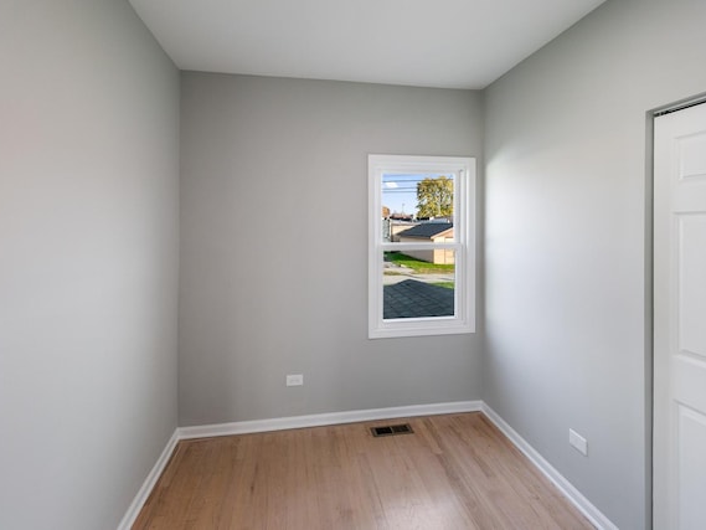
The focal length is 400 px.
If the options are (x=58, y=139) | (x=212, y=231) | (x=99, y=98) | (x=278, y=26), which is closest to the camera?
(x=58, y=139)

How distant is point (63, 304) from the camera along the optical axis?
1.58 m

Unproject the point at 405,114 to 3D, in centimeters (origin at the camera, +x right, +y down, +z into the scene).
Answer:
(43, -123, 325)

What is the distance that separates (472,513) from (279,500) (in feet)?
3.59

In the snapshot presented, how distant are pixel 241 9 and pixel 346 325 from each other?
7.30ft

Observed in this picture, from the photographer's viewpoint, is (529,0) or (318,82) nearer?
(529,0)

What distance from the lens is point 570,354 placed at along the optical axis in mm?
2317

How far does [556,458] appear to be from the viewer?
96.0 inches

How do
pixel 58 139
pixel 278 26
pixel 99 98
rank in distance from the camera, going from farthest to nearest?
1. pixel 278 26
2. pixel 99 98
3. pixel 58 139

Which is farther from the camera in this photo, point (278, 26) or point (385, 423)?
point (385, 423)

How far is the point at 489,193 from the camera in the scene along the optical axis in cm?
328

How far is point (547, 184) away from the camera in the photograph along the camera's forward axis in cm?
250

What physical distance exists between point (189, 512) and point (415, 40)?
10.0 feet

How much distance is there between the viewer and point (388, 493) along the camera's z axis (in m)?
2.38

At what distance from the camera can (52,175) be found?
1.49m

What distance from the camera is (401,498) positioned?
233 centimetres

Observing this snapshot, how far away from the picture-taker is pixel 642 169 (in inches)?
70.8

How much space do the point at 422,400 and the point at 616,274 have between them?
6.38ft

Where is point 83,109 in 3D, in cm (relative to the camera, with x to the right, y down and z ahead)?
(-110, -64, 170)

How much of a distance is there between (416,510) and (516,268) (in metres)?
1.73

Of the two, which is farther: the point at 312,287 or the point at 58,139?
the point at 312,287

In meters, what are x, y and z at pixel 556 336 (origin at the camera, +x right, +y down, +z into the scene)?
(1.28, 0.45, 2.45)

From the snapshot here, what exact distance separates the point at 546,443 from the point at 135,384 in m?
2.53
